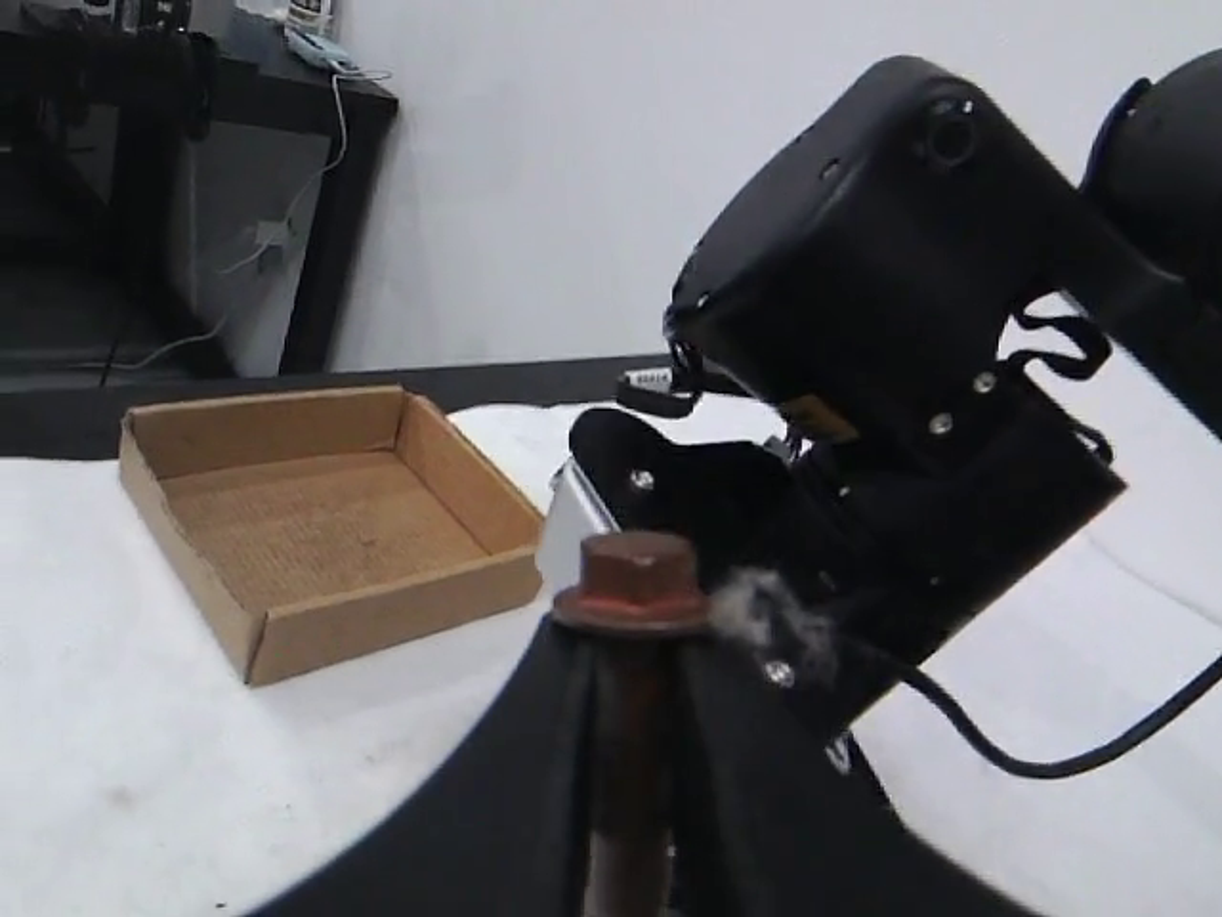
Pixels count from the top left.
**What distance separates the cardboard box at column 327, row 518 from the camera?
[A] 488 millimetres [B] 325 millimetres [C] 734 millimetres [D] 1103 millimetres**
A

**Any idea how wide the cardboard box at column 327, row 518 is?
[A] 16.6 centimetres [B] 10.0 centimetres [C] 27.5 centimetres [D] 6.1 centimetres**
A

